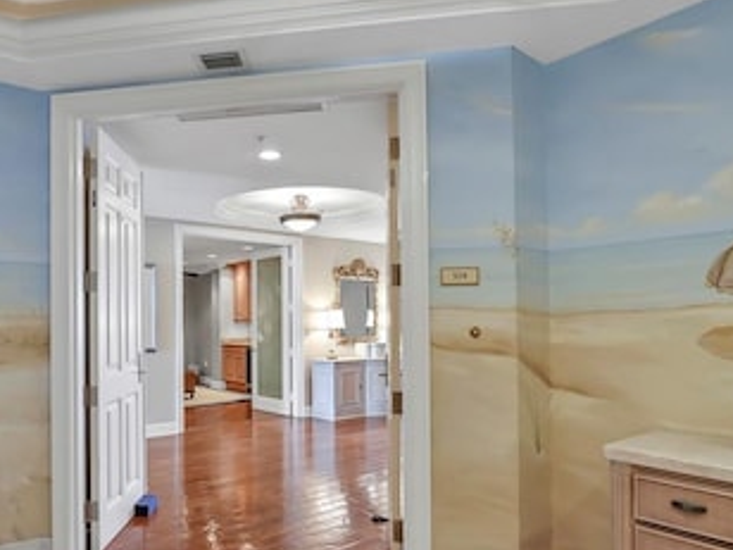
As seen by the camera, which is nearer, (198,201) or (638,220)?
(638,220)

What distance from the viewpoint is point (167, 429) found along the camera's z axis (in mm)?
5997

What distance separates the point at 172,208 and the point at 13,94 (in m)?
3.06

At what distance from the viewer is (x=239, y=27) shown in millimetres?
2496

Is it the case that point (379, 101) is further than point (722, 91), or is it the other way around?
point (379, 101)

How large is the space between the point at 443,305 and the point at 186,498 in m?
2.48

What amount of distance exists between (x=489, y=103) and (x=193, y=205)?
371 cm

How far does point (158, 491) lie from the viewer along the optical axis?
3925 millimetres

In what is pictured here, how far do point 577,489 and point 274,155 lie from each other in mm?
2896

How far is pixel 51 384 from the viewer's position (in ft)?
8.56

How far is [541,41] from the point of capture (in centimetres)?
283

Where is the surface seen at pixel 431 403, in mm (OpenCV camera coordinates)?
(274, 612, 2659)

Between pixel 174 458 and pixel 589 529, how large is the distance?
365 cm

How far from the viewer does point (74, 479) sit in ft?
8.46

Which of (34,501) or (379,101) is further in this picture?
(379,101)

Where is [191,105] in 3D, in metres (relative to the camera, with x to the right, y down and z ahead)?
(-0.92, -0.85, 2.83)

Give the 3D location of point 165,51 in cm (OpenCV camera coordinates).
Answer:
(-95, -102, 256)

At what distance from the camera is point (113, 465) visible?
9.66 feet

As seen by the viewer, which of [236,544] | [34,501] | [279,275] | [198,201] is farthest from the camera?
[279,275]

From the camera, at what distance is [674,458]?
2.07 m

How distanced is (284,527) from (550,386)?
1.79 m

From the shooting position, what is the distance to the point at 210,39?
2.51 meters

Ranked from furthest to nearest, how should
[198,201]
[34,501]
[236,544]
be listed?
1. [198,201]
2. [236,544]
3. [34,501]
